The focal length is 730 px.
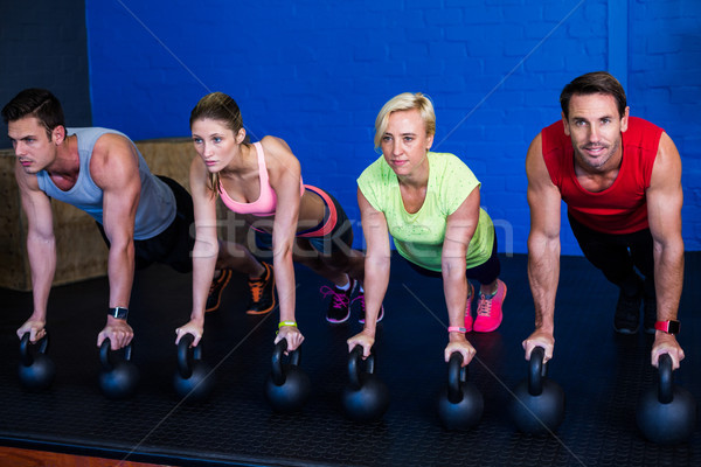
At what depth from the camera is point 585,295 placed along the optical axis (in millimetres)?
3145

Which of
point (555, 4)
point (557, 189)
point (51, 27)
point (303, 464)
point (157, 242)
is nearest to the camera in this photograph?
point (303, 464)

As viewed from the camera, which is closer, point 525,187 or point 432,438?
point 432,438

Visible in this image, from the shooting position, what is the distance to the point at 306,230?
2748 mm

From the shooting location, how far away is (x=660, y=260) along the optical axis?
1.99 meters

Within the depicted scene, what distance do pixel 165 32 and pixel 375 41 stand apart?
1.37 m

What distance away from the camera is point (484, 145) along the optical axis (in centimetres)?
407

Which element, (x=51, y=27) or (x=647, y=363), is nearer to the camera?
(x=647, y=363)

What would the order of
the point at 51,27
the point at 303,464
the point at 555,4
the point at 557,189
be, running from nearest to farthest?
the point at 303,464 → the point at 557,189 → the point at 555,4 → the point at 51,27

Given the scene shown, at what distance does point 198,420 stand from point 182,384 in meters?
0.13

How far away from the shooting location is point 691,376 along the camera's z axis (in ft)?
7.06

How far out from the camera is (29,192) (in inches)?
94.8

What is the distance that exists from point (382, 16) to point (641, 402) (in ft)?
9.52

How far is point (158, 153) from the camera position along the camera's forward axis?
4008mm

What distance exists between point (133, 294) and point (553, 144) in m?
2.24

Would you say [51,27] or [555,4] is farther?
[51,27]

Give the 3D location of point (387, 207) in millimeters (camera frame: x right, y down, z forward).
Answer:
(112, -80, 2211)

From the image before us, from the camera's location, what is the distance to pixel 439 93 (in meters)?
4.09

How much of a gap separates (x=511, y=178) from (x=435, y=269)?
1.69 m

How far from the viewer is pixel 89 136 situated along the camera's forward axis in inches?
94.0

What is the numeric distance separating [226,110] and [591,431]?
4.40 feet

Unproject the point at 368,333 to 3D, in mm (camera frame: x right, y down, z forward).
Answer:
(51, 282, 2057)

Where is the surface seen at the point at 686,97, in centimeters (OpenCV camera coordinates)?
(172, -70, 373)
